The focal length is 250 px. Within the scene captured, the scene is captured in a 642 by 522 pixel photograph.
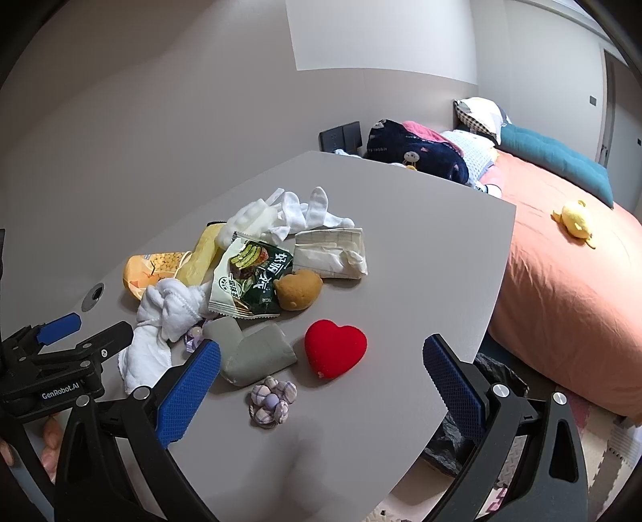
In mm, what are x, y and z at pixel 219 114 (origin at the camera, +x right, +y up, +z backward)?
(-196, 300, -378)

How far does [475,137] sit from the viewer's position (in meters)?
1.18

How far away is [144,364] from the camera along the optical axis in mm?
163

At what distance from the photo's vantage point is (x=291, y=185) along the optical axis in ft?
1.43

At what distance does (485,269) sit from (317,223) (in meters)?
0.21

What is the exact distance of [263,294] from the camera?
0.21 m

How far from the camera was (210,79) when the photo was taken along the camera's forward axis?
0.32m

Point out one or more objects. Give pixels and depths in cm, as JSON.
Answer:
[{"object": "brown plush", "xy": [299, 289], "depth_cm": 21.3}, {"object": "green snack packet", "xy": [251, 281], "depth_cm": 22.8}, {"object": "dark bag", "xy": [493, 373], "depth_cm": 59.3}, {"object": "grey table", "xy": [421, 249], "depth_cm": 27.0}]

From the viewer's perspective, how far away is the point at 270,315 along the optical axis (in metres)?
0.22

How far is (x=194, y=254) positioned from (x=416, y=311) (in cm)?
26.6

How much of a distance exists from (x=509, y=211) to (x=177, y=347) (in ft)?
1.63

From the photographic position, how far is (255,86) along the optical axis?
396mm

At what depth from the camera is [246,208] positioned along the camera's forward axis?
1.016 feet

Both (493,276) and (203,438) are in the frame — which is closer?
(203,438)

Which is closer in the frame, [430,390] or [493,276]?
[430,390]

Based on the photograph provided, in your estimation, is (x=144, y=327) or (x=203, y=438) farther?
(x=144, y=327)

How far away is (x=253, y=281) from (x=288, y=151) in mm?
431

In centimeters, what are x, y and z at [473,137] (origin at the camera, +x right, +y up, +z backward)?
(97.9, 85.5, -119.3)
